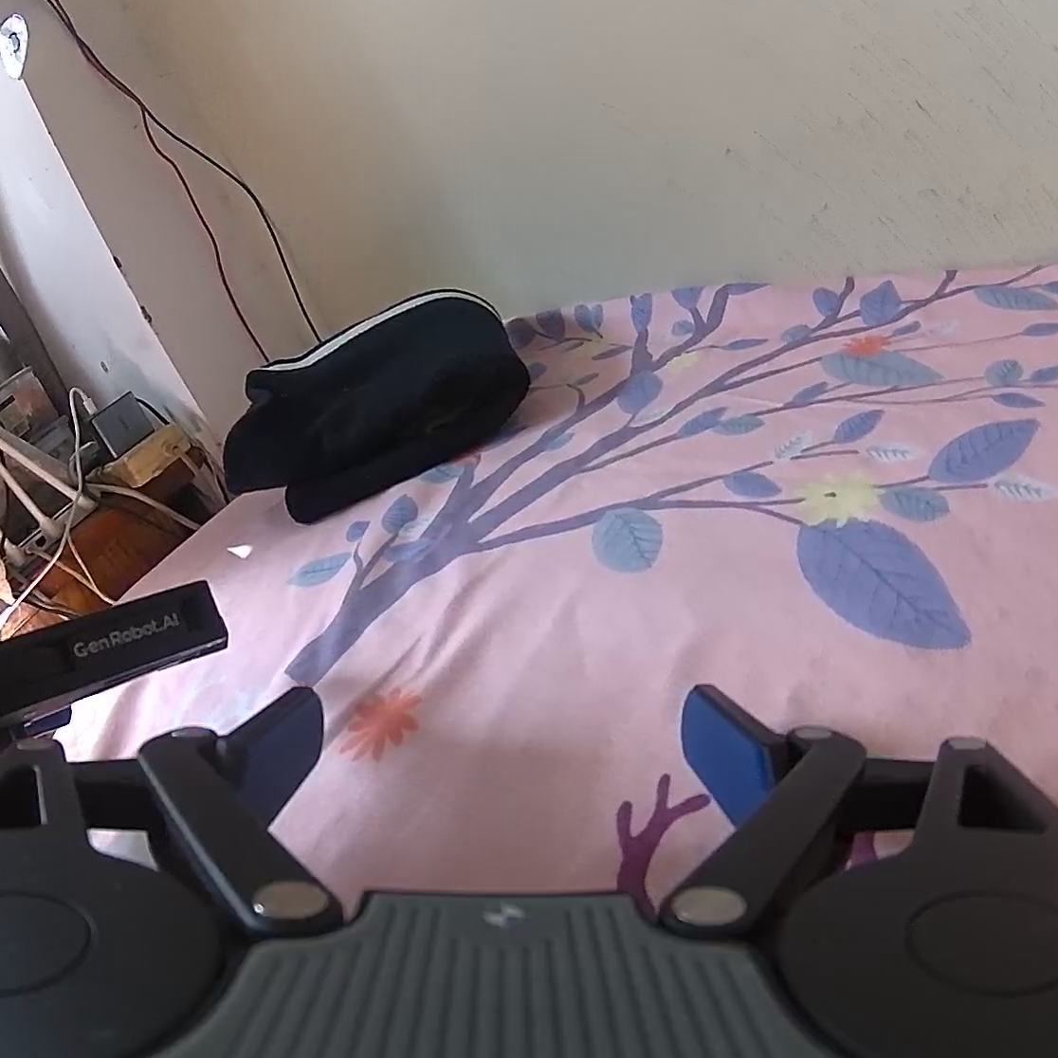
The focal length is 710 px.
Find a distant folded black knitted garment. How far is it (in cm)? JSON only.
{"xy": [384, 406], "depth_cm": 42.3}
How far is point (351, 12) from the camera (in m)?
0.452
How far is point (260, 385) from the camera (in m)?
0.493
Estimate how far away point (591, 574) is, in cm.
25.2
